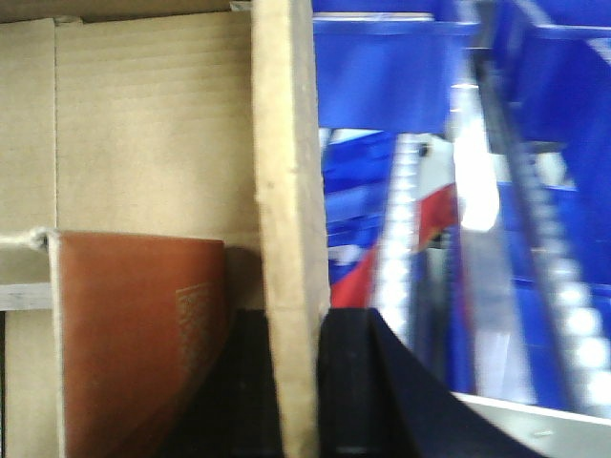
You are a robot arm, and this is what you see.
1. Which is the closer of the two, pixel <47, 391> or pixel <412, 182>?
Pixel <47, 391>.
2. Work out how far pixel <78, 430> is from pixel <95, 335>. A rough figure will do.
0.02 m.
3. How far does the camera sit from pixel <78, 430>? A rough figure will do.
0.11 m.
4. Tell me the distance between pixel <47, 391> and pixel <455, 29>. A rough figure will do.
0.57 m.
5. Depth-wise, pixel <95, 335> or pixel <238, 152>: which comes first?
Pixel <95, 335>.
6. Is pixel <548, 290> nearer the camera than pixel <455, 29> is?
Yes.
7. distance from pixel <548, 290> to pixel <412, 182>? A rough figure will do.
0.23 m.
